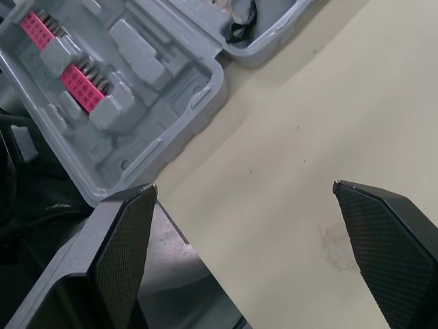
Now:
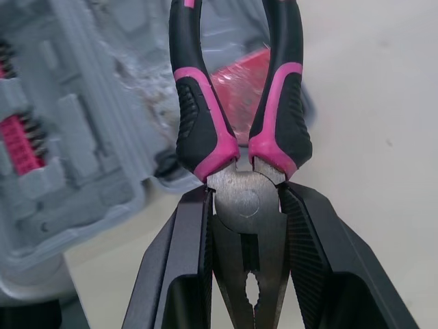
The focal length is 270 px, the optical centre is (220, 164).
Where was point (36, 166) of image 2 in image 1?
[102, 96]
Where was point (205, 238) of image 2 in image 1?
on the gripper
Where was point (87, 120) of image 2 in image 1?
[141, 34]
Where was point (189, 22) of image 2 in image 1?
out of view
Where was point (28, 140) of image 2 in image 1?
[89, 80]
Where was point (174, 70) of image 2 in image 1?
out of view
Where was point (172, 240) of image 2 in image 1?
on the gripper
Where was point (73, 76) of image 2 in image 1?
[117, 12]
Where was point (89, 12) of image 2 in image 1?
out of view
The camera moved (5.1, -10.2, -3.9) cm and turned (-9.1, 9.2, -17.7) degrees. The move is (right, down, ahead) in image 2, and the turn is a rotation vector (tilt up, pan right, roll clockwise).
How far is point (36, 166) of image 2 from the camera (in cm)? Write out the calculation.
In image 1: (102, 96)
Lens distortion: small
Corrected for the turn = (102, 96) rotated by (9.1, -9.2, 17.7) degrees = (75, -6)
Parallax in y = -6 − 166 = -172 px
Pixels from centre = -6 − 164 = -170 px
Depth = (focal length × move down − pixels from centre × move ahead) ÷ parallax = (270 × (-10.2) − (-170) × (-3.9)) ÷ (-172) = (-2754 − 663) ÷ (-172) = -3417 ÷ (-172) = 19.9 cm
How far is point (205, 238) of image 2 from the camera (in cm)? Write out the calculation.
In image 1: it moves with the camera, so can't triangulate
Depth by eye ≈ 6.6 cm
